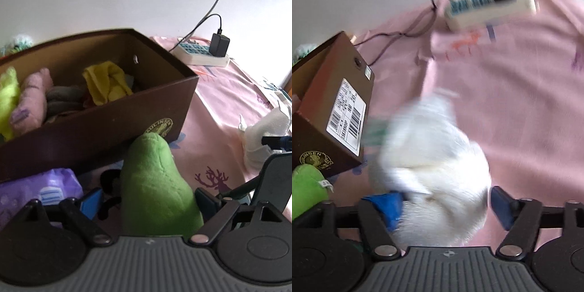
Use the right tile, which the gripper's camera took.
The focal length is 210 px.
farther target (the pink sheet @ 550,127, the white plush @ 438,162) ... pink sheet
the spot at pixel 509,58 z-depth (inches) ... 10.3
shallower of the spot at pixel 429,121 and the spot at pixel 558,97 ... spot at pixel 429,121
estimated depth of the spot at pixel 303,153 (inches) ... 8.9
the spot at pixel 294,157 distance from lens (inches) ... 9.0
